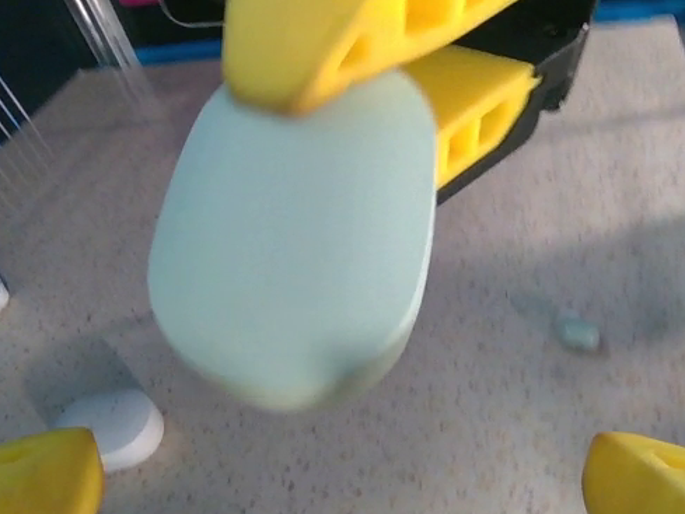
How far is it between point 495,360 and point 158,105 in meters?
0.480

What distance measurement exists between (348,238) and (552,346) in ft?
0.842

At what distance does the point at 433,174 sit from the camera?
0.259ft

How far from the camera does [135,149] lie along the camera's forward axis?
1.805 feet

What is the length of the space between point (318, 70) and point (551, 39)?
72 mm

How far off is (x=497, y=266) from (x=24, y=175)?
1.607ft

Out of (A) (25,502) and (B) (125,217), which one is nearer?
(A) (25,502)

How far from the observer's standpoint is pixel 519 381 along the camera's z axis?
28.8 cm

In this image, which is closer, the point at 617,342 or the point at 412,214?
the point at 412,214

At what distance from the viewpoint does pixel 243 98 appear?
8.4cm

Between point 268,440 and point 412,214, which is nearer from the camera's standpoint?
point 412,214

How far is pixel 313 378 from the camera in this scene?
69 millimetres

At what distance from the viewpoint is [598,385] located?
0.911 feet

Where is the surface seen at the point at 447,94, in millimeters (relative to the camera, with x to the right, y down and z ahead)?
(22, -35, 117)

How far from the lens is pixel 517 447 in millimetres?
264

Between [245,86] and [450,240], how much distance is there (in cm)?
30.0

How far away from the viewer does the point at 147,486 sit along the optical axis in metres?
0.288

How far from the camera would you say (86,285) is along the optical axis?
16.38 inches

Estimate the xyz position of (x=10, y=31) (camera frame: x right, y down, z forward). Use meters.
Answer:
(-0.392, -0.266, 0.633)

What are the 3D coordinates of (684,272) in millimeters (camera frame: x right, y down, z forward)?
(197, 9, 315)

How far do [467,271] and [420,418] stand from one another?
0.106m

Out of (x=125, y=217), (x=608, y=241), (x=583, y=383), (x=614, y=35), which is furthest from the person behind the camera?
(x=614, y=35)

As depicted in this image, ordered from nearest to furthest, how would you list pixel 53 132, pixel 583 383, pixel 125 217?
1. pixel 583 383
2. pixel 125 217
3. pixel 53 132
